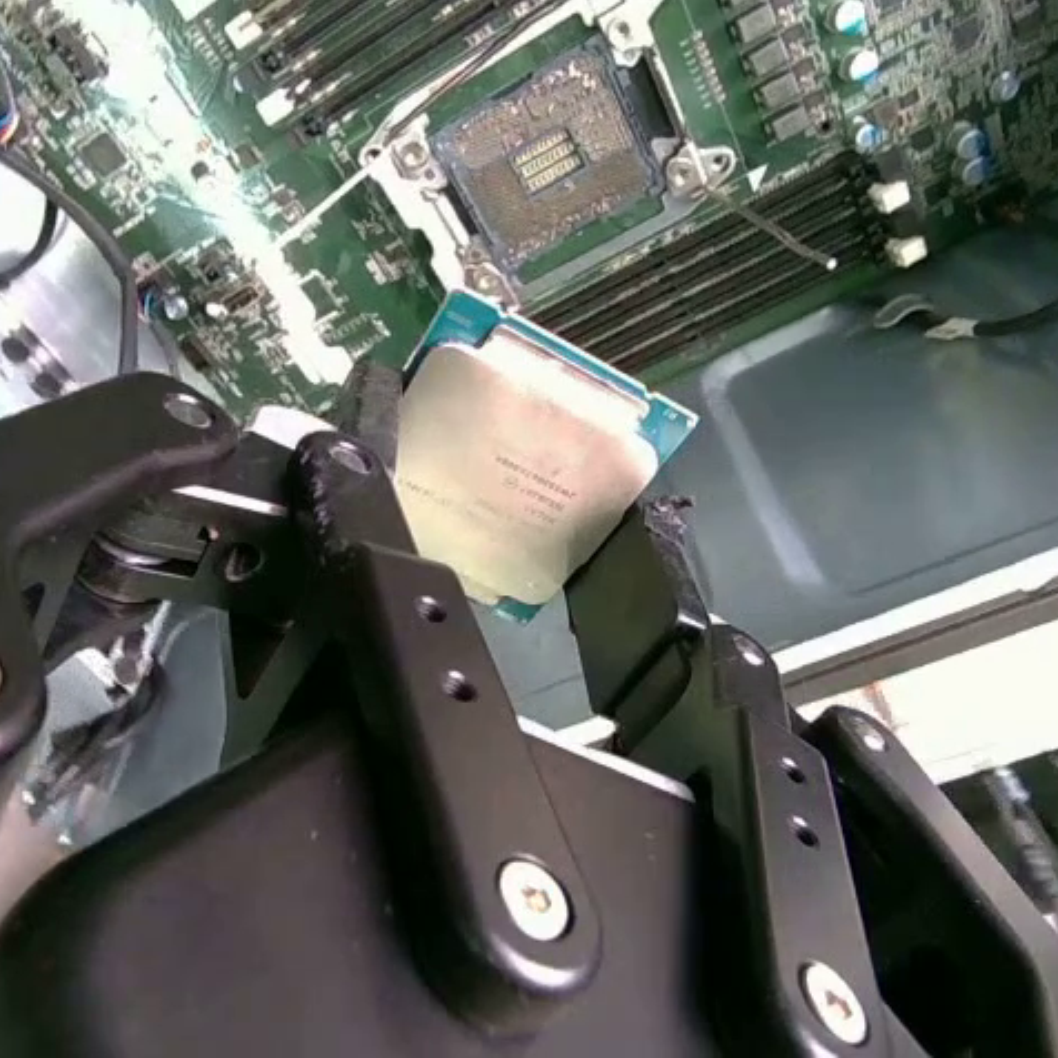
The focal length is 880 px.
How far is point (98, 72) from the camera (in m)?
0.26
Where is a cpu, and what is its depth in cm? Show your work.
Location: (525, 483)
Edge pixels: (401, 400), (617, 525)
Size in the image = √((617 − 401)² + (525 − 400)²) = 250 px
True size ≈ 4.1 cm
Distance from the camera = focal length × true size ÷ size in the image = 880 × 4.1 ÷ 250 = 14.4 cm
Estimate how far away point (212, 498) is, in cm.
10.3
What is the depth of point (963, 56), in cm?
25.8
